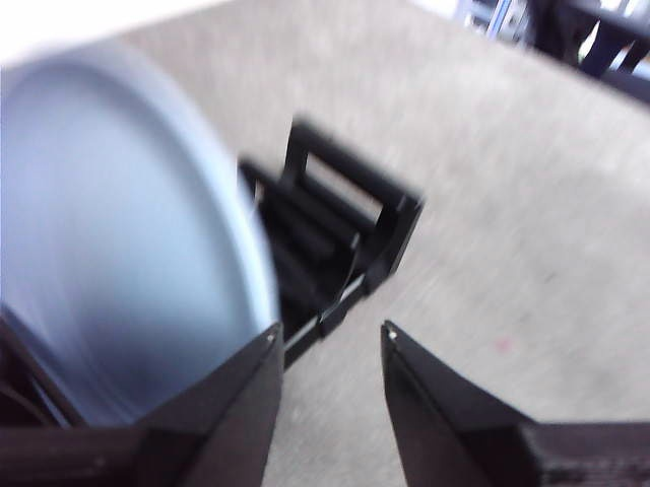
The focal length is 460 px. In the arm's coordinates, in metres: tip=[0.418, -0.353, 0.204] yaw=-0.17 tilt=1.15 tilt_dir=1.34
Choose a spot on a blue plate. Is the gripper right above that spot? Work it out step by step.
Blue plate: at (113, 233)
Going straight down, the gripper lands: below the image
Offset right in the image ≈ -0.096 m
Offset up in the image ≈ 0.088 m
Image right, in the arm's axes = (cos(yaw), sin(yaw)) = (cos(-0.17), sin(-0.17)) = (0.986, -0.169)
Image up, in the arm's axes = (-sin(yaw), cos(yaw)) = (0.169, 0.986)
Move = offset right · image right + offset up · image up = -0.096 · (0.986, -0.169) + 0.088 · (0.169, 0.986) = (-0.080, 0.103) m
Goal = tip + move = (0.418, -0.353) + (-0.080, 0.103) = (0.338, -0.250) m
Length of the move = √((-0.080)² + 0.103²) = 0.130 m
Lined up (within 0.02 m)? 0.130 ≥ 0.02, so no
